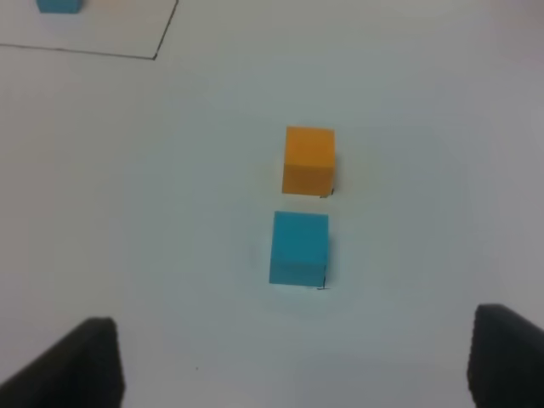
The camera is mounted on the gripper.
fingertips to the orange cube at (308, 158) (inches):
12
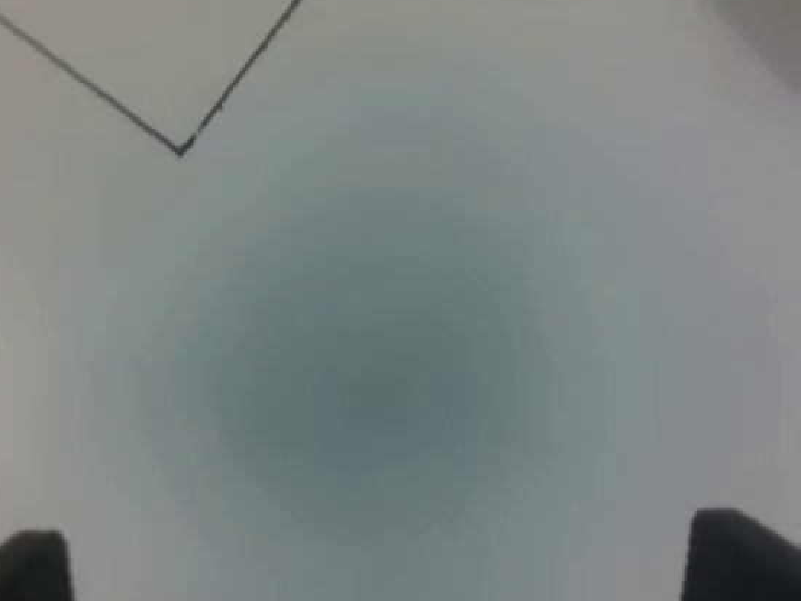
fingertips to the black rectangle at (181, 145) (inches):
11
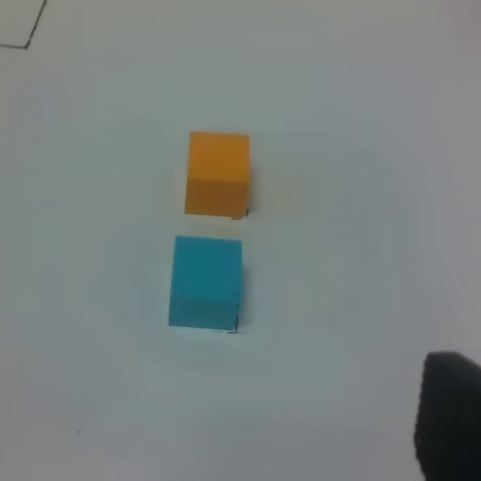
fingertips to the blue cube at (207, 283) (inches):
10
